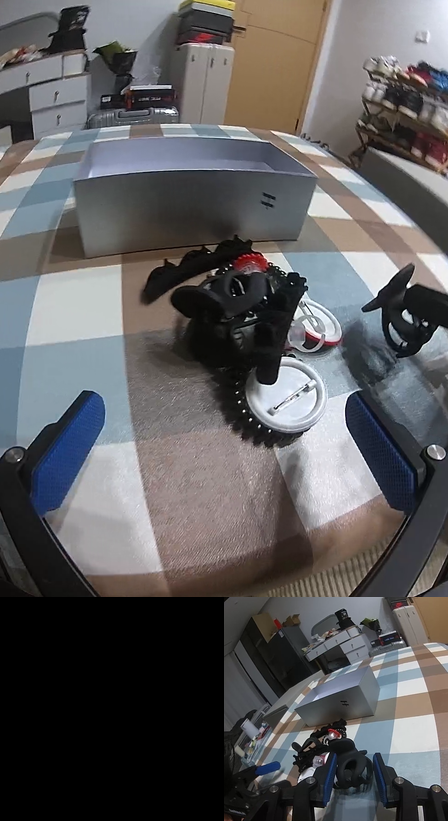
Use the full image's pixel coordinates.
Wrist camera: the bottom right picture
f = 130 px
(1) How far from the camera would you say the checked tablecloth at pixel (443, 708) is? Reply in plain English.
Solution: That's 0.14m.
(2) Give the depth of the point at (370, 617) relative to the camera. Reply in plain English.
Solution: Estimated at 1.60m.
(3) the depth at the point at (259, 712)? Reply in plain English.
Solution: It's about 1.66m away.
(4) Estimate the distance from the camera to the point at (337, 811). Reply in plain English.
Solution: 0.11m, roughly.
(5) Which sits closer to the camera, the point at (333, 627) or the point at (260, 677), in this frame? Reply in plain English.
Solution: The point at (333, 627) is closer.
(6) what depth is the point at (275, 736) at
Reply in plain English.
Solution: That's 0.45m.
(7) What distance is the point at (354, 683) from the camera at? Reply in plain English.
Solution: The depth is 0.30m.
